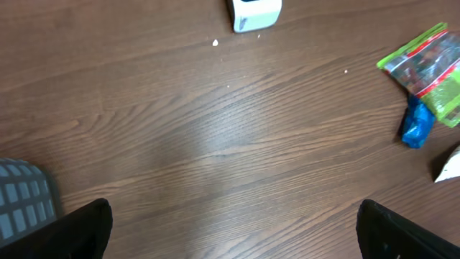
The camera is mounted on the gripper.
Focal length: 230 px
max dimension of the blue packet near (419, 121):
9.1 cm
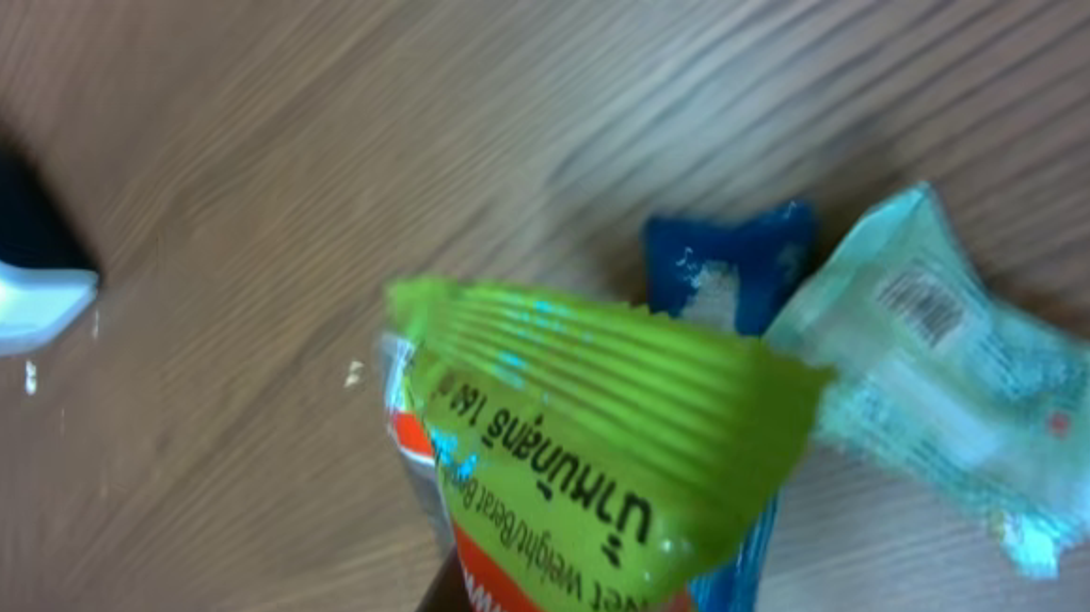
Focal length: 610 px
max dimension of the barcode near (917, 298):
2.4 cm
